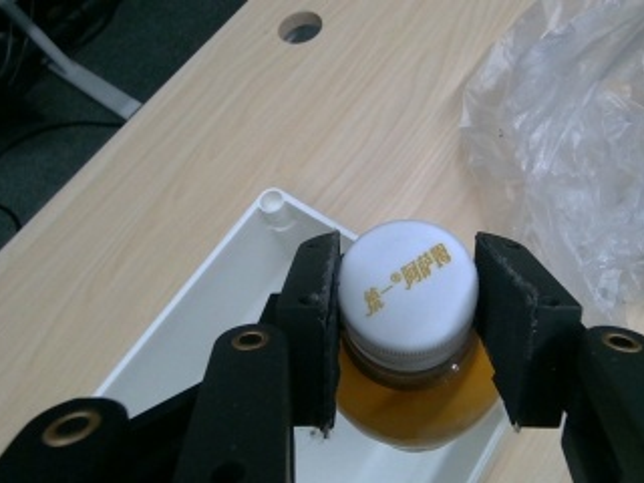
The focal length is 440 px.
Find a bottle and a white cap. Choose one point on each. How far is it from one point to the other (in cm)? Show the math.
Bottle: pixel (415, 387), depth ≈ 9.5 cm
White cap: pixel (407, 288), depth ≈ 9.0 cm
Difference across the image ≈ 2.2 cm
Depth difference = 9.5 - 9.0 = 0.5 cm
Distance = sqrt(difference across the image^2 + depth difference^2) = sqrt(2.2^2 + 0.5^2) = 2.3 cm
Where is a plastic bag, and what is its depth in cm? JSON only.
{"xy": [628, 115], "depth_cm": 28.0}
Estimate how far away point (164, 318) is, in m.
0.272
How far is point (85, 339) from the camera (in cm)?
36.1
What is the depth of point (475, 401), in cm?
9.7
